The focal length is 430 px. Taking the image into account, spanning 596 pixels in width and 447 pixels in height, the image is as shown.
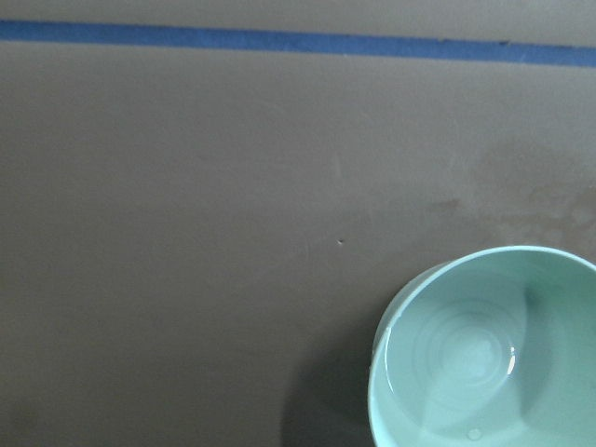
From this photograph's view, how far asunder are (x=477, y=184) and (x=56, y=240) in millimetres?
204

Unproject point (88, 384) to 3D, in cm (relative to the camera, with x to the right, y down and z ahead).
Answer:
(-10.1, 7.6, 20.8)

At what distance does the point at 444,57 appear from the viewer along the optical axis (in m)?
0.209

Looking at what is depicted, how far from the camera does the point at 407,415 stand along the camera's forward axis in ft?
0.684

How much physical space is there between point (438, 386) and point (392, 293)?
5.0cm

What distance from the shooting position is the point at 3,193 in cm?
20.2

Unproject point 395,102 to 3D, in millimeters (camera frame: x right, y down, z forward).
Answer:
(47, -59, 209)

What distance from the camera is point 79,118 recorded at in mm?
202

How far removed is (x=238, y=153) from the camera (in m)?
0.206

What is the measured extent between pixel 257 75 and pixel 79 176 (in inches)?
3.79

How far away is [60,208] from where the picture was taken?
204 millimetres

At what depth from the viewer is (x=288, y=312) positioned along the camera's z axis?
0.211m

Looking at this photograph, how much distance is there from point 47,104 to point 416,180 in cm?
17.8

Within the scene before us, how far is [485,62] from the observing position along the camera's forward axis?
21.0cm

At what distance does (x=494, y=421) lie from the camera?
0.686ft

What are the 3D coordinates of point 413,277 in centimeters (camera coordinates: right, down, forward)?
(5.6, 2.5, 21.3)

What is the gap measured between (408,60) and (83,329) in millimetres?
202

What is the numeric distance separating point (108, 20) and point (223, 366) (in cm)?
17.3
